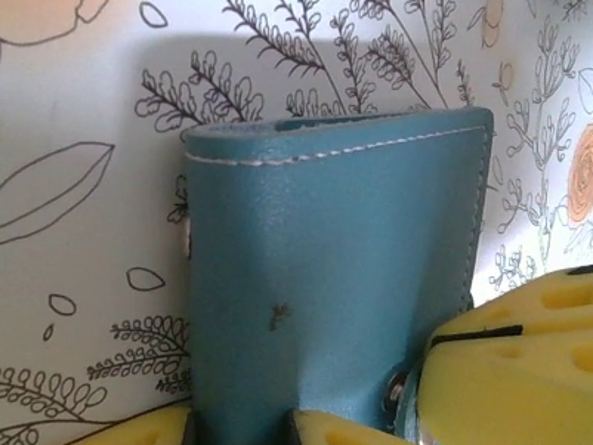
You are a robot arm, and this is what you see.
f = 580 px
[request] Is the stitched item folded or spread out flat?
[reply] The stitched item is folded over.
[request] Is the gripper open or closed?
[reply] Partly open, around an object
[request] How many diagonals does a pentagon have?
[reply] A pentagon has five diagonals.
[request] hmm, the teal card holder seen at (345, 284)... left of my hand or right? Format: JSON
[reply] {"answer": "right"}
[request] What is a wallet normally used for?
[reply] A wallet is normally used for carrying cards and cash.
